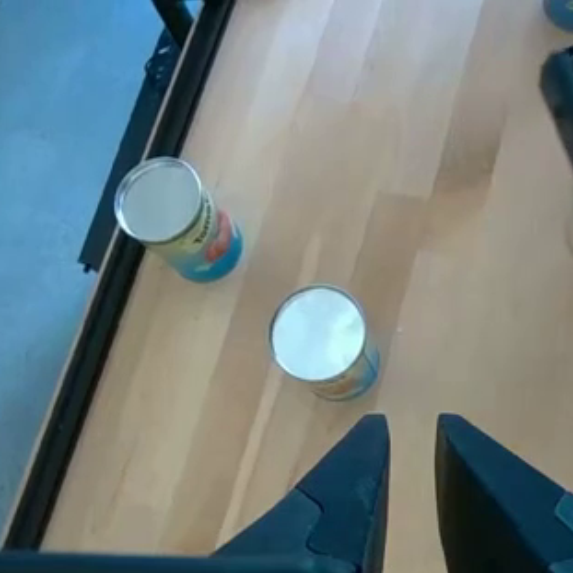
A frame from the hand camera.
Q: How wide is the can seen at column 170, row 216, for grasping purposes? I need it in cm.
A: 6 centimeters
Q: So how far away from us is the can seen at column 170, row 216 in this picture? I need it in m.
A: 0.44 meters
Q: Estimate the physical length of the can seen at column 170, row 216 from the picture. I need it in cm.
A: 11 centimeters
